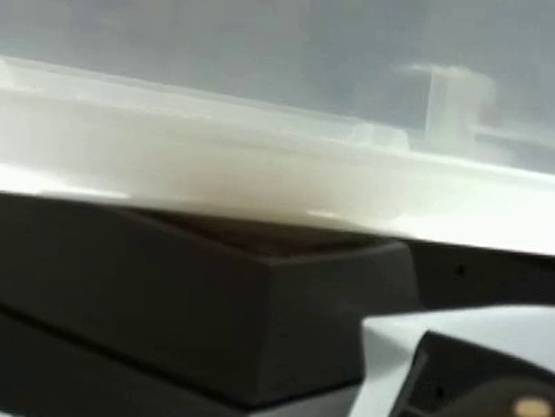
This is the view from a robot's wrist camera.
**Question:** What distance is there between pixel (265, 276) and pixel (178, 377) (inches)? Answer in JSON.
**Answer:** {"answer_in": 1.0}

**Question:** What distance separates pixel (78, 196) from the camera (inches)? Answer in JSON.
**Answer:** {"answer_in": 7.3}

**Question:** From this vantage point, how far off is pixel (219, 194) (inches)? Answer in JSON.
**Answer:** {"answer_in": 7.4}

**Question:** Find the distance between pixel (265, 276) and the camera. [inches] Answer in JSON.
**Answer:** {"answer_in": 7.1}

**Question:** Depth reading at pixel (356, 194) (inches)? Answer in JSON.
**Answer:** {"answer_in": 7.7}

